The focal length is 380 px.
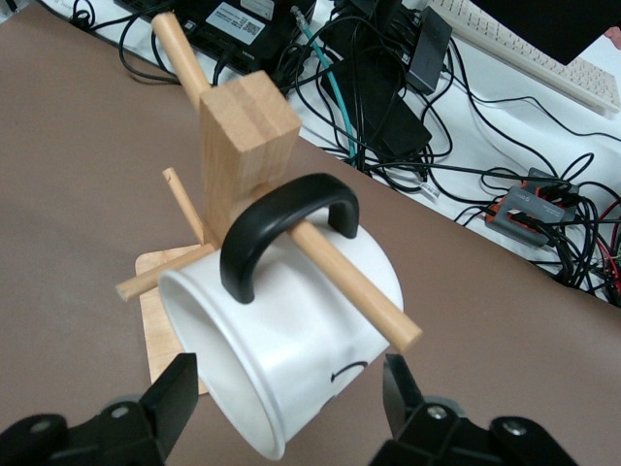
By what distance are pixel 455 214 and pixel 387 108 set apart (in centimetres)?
19.2

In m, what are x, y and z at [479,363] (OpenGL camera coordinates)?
(0.215, -0.164, -0.484)

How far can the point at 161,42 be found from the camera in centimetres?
14.2

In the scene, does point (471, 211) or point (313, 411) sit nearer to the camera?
point (313, 411)

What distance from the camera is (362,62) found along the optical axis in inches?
22.76

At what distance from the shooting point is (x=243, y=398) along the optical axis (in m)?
0.205

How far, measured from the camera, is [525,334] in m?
0.518

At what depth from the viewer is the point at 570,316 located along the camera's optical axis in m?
0.548

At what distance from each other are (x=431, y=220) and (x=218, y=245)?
1.345 feet

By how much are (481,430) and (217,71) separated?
0.530m

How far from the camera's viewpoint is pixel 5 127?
0.445 meters

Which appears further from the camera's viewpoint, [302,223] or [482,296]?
[482,296]

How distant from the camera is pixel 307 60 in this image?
60.9cm

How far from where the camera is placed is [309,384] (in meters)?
0.147

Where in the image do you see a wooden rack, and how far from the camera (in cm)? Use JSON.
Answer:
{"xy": [238, 145], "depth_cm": 11.6}

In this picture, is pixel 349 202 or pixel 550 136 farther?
pixel 550 136

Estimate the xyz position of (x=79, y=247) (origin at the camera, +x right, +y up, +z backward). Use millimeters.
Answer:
(-261, -11, -416)

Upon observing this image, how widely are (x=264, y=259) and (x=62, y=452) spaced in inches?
3.42

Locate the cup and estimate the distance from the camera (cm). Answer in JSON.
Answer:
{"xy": [291, 334], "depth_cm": 14.4}
